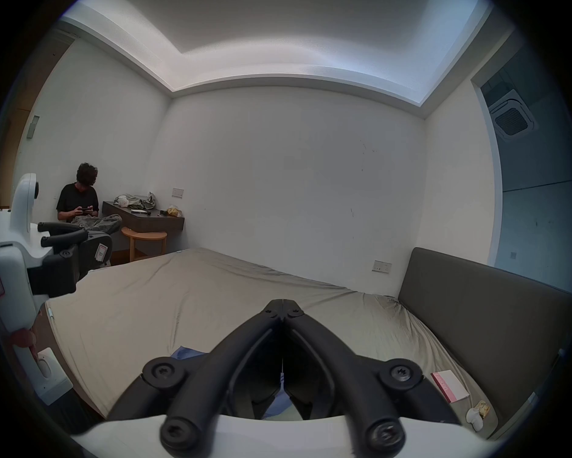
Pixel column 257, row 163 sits 1.50 metres from the camera.
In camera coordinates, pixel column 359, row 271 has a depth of 1.39 metres.
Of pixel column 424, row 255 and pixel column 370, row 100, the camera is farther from pixel column 370, row 100.
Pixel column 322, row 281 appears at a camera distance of 1.44 metres.
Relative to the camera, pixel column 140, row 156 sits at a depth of 1.58 metres.
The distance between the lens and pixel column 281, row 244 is 1.49 metres.
